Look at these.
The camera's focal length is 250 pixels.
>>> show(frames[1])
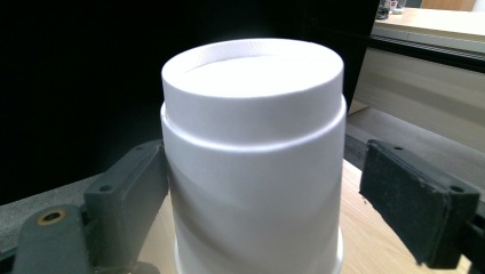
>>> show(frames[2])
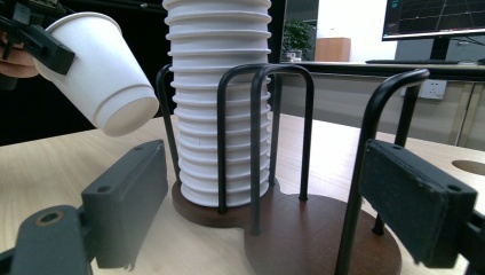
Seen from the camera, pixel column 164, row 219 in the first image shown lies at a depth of 45.4 cm.
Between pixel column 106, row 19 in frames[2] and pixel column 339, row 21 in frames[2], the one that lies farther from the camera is pixel column 339, row 21 in frames[2].
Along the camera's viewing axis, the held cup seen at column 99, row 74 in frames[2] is 21.4 cm out.
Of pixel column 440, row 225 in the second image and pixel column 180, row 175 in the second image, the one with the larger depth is pixel column 180, row 175 in the second image.
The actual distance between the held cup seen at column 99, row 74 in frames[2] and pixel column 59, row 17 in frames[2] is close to 11.8 cm.
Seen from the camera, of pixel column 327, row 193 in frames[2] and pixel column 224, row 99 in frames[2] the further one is pixel column 327, row 193 in frames[2].
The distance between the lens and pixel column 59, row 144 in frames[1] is 108.9 cm.
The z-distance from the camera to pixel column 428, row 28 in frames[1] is 118.2 cm.
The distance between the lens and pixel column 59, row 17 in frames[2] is 26.7 cm.
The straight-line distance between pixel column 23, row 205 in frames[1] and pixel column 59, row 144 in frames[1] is 57.1 cm.
